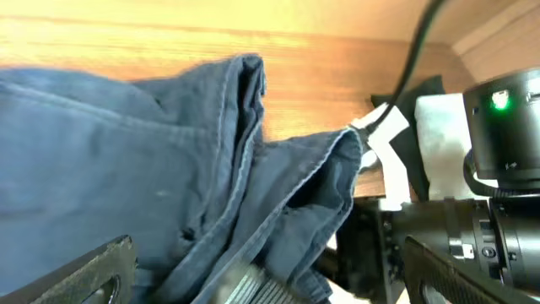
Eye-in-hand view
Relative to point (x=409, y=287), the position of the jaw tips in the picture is higher.
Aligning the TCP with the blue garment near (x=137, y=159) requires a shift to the left.
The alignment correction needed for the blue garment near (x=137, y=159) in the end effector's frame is 12.0 cm to the left and 4.3 cm down.
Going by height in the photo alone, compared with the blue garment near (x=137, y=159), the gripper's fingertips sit lower.
